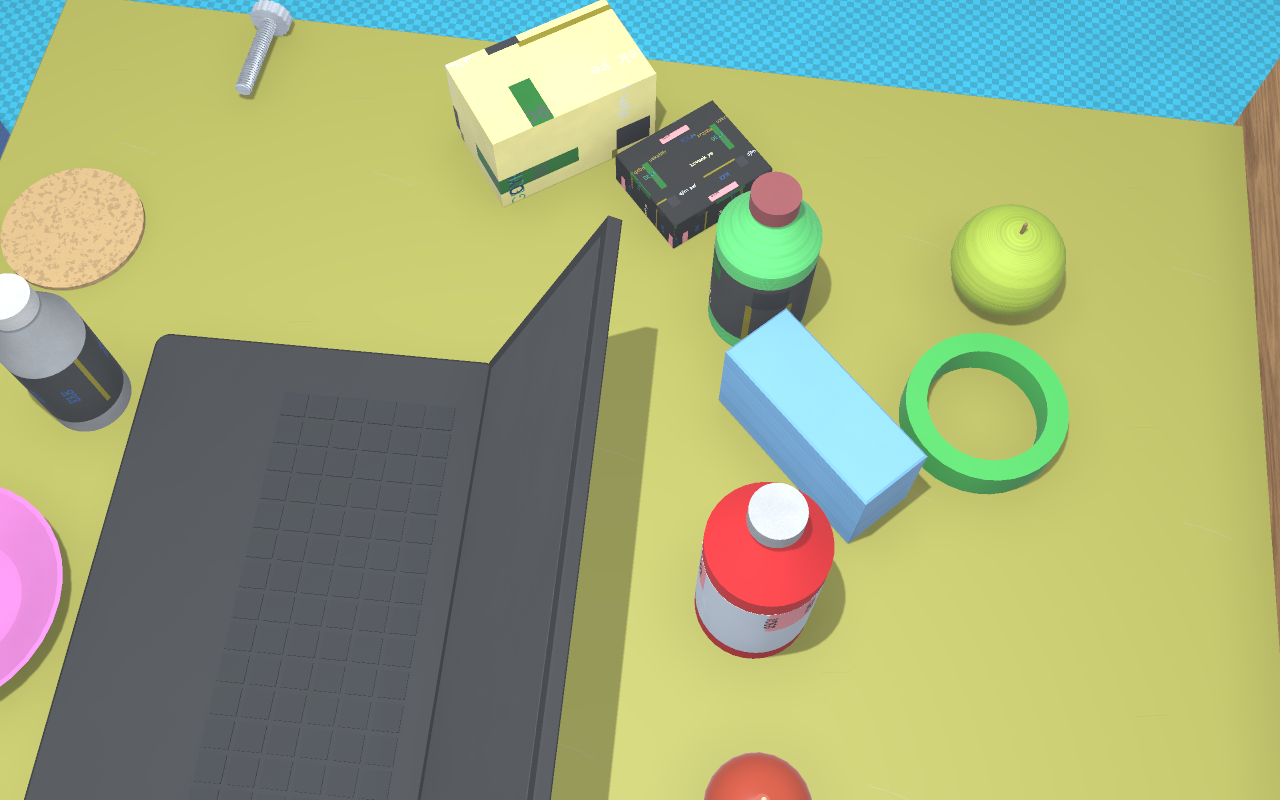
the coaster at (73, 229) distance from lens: 895 mm.
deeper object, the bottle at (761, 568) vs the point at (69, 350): The point at (69, 350).
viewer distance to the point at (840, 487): 758 mm.
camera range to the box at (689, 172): 886 mm.
